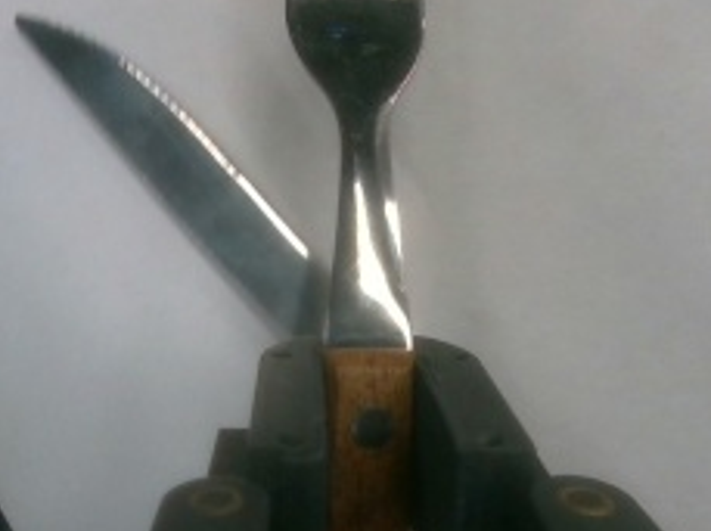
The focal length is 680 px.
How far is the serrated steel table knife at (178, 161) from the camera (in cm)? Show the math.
Real size: about 1.5 cm
Edges: (152, 185), (208, 136)
Apparent size = sqrt((208 - 152)^2 + (185 - 136)^2) = 74 px
Distance from the camera = focal length * real size / apparent size = 680 * 1.5 / 74 = 13.8 cm
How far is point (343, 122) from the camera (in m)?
0.09
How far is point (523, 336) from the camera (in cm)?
13.7
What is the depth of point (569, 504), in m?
0.07
